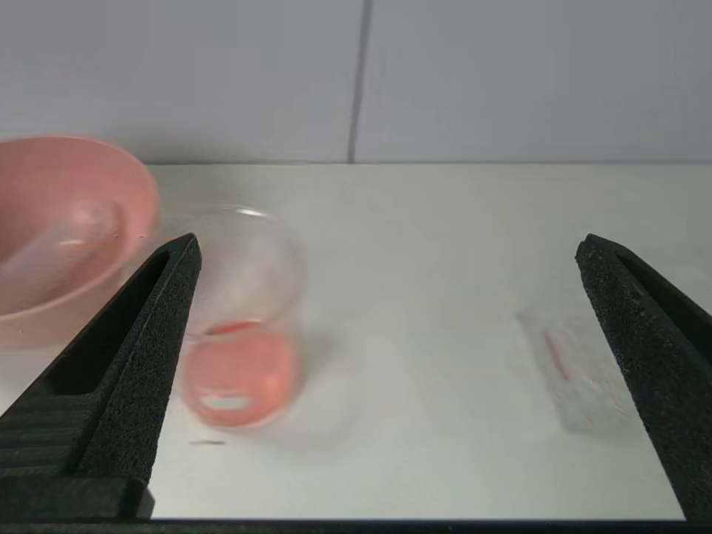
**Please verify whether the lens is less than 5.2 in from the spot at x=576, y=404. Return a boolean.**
False

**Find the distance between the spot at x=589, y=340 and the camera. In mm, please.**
342

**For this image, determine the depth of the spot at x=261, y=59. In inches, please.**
14.2

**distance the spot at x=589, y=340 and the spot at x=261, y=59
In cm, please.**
31.8

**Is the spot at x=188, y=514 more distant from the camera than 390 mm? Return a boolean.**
False

